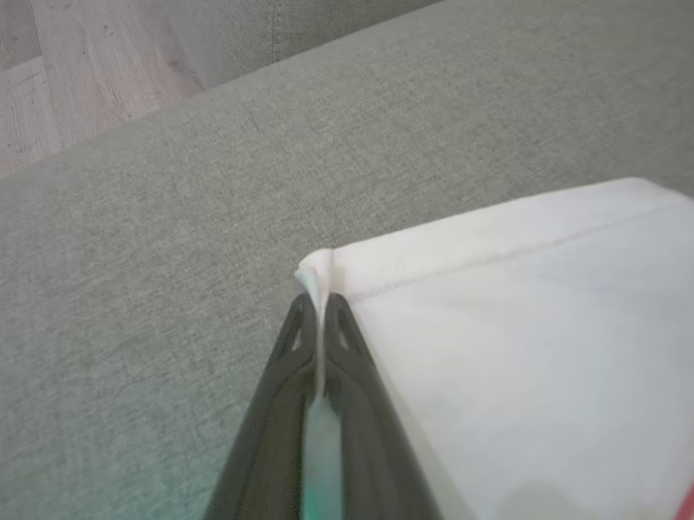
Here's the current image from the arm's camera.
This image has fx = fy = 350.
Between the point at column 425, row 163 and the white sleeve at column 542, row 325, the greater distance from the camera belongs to the point at column 425, row 163.
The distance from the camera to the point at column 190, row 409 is 0.101 m.
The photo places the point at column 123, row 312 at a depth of 0.116 m.
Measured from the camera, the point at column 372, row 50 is 0.179 m away.
